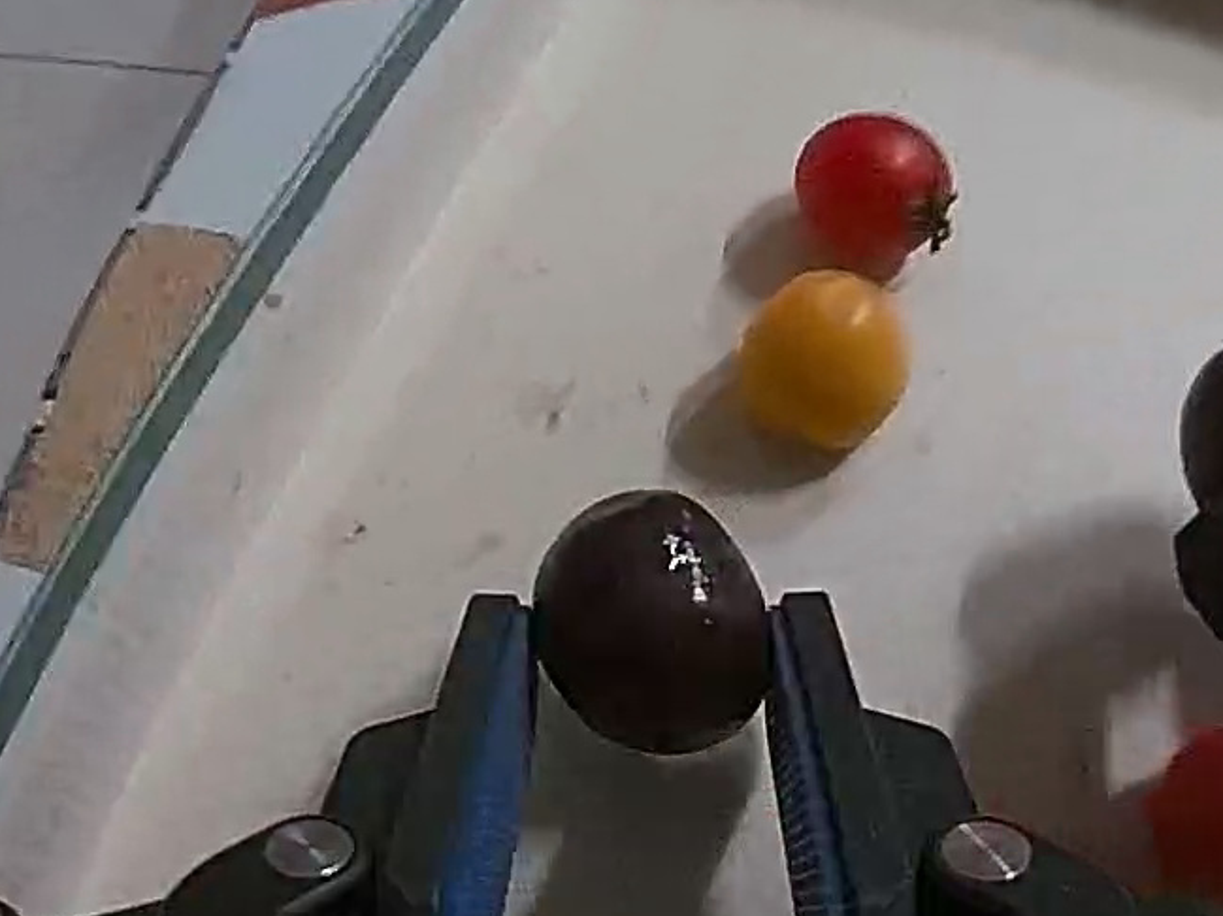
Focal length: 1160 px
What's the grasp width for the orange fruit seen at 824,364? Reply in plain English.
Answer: About 2.1 centimeters across.
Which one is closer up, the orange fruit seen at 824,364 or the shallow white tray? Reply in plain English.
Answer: The closer one is the orange fruit.
